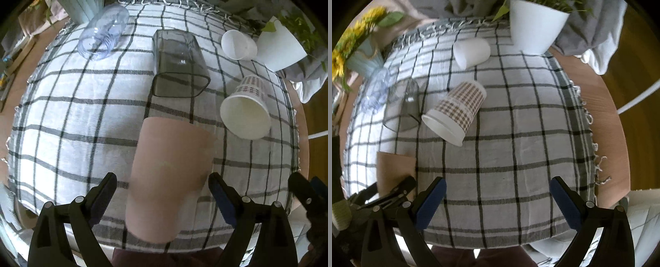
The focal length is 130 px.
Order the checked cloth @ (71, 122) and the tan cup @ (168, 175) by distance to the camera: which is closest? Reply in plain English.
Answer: That would be the tan cup.
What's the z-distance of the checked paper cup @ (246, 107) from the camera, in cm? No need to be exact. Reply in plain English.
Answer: Depth: 13 cm.
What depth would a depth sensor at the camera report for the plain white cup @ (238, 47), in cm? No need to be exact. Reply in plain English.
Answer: Roughly 17 cm.
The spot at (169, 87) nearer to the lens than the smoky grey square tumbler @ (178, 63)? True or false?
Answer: False.
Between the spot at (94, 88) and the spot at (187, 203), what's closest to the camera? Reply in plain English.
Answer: Going with the spot at (187, 203).
